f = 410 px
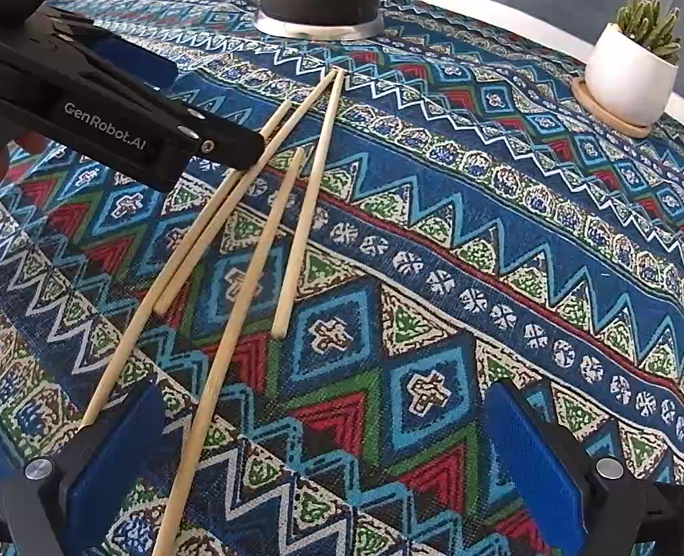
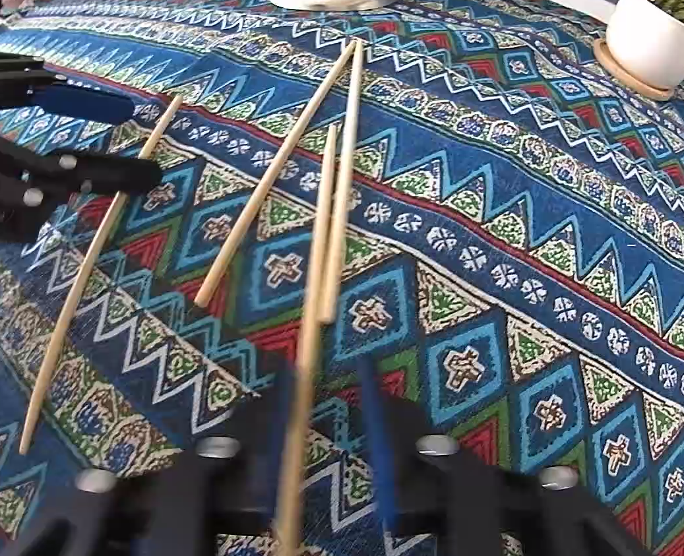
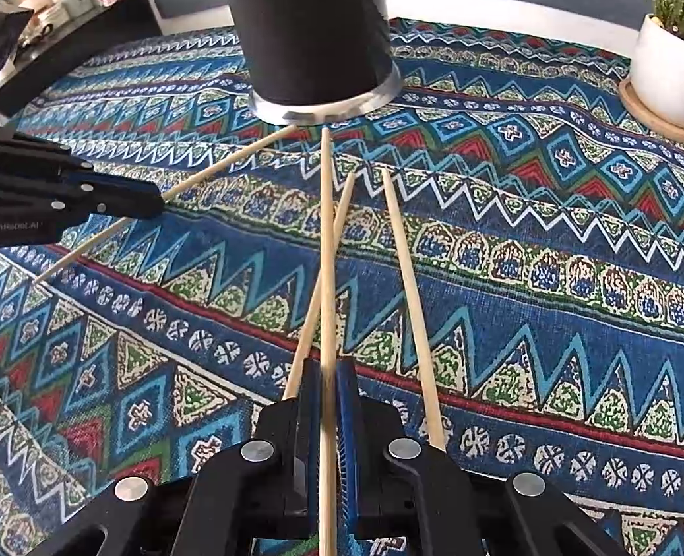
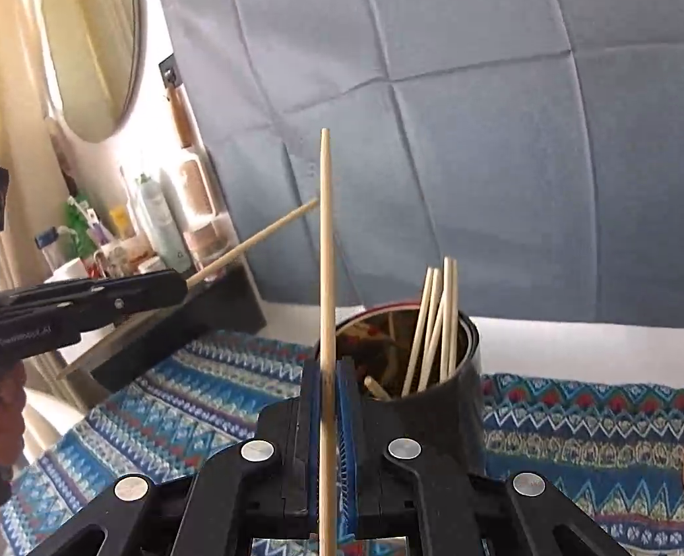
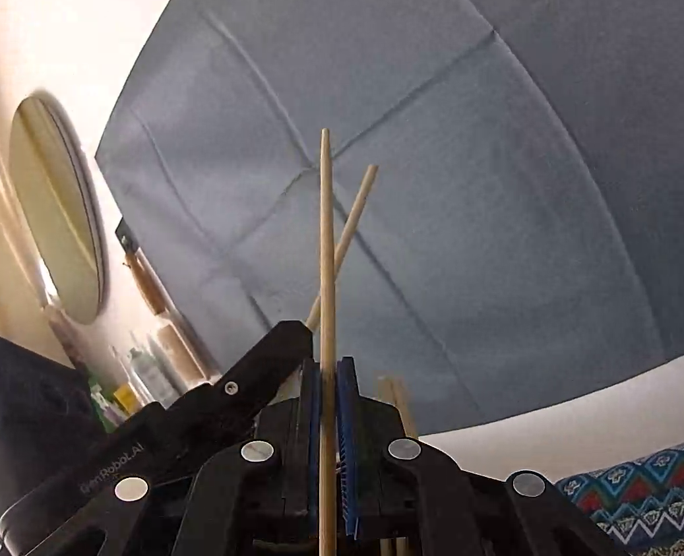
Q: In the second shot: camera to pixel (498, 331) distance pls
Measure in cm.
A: I'd estimate 13.9 cm.
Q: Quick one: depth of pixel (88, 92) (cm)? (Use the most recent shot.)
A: Looks like 54.1 cm.
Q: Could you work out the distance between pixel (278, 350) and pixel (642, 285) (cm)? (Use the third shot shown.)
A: The distance is about 16.8 cm.
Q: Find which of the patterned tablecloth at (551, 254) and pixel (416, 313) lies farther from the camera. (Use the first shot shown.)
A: It would be the patterned tablecloth at (551, 254).
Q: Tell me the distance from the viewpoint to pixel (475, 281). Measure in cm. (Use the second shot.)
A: Maybe 14.9 cm.
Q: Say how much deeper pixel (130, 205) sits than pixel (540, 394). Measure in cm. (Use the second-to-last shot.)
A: Roughly 45.0 cm farther from the camera.
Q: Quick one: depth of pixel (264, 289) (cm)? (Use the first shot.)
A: Around 14.4 cm.
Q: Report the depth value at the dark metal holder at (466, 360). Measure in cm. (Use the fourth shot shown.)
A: Somewhere near 21.4 cm.
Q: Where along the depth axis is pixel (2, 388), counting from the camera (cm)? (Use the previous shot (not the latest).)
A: It's about 15.6 cm away.
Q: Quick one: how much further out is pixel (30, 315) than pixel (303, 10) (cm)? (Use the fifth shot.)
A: The gap is 63.3 cm.
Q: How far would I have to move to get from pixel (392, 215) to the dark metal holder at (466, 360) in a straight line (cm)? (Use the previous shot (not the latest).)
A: They're about 32.3 cm apart.
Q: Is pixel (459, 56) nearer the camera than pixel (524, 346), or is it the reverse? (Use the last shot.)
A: Pretty sure it's pixel (459, 56).
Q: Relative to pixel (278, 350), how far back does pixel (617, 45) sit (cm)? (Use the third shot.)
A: Around 17.4 cm, I think.
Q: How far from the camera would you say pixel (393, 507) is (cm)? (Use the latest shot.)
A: Somewhere near 6.6 cm.
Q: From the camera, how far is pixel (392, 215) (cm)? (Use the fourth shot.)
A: Looks like 51.2 cm.
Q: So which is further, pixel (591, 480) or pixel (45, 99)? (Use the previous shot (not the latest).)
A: Pixel (45, 99) is further.
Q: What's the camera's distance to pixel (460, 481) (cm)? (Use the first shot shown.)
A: Pixel (460, 481) sits about 10.9 cm away.
